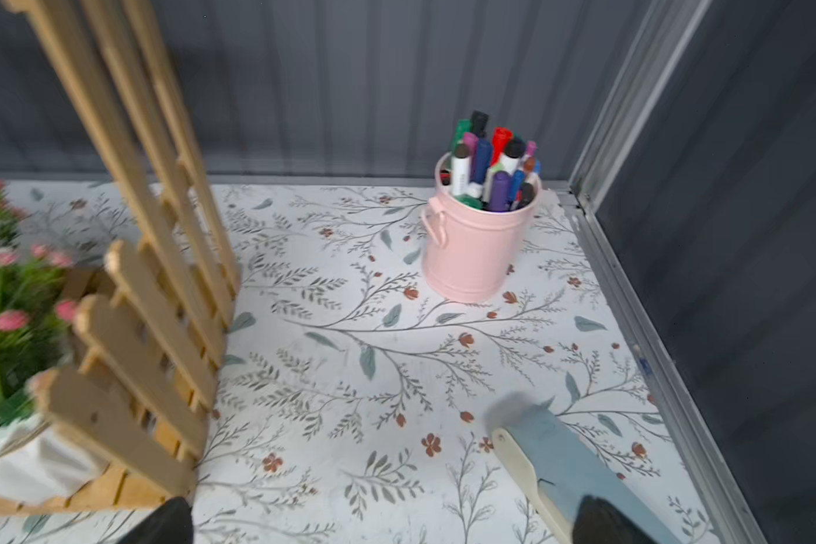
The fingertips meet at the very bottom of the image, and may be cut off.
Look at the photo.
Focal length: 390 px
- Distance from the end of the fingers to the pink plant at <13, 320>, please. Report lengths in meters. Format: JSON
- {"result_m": 0.260}
